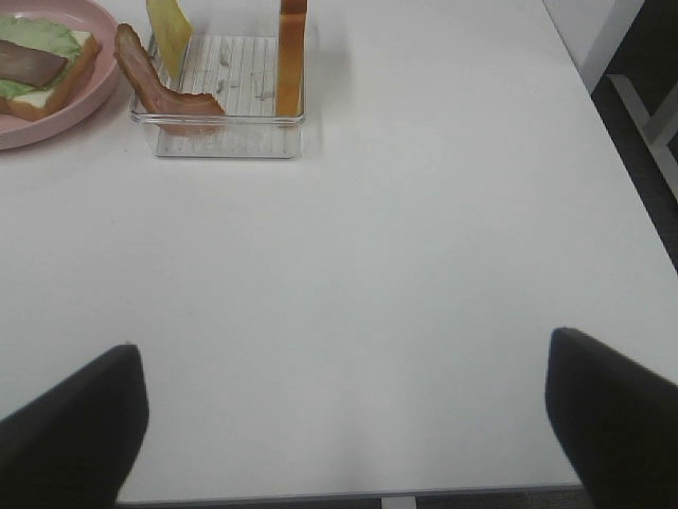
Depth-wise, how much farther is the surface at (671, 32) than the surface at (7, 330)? The surface at (671, 32) sits 62.4 inches further back.
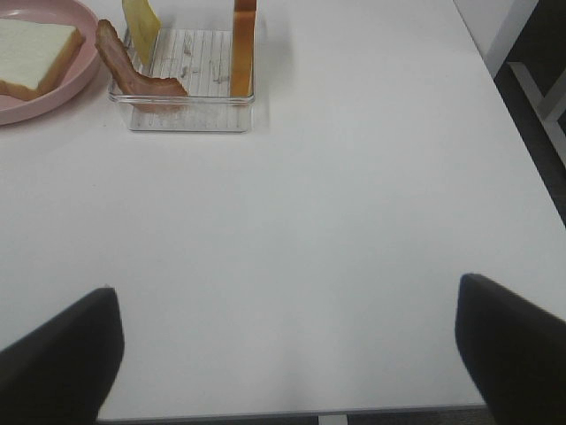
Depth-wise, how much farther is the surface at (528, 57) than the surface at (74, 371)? The surface at (528, 57) sits 66.9 inches further back.
